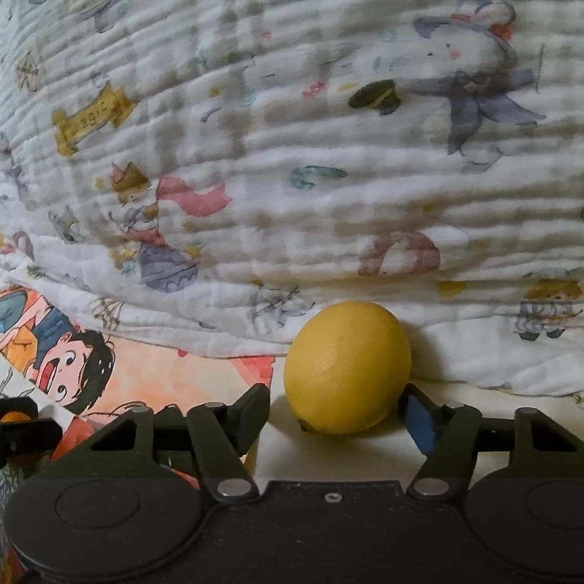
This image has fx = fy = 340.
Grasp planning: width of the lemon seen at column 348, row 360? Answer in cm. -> 5.0
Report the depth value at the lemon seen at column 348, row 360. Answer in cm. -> 12.0
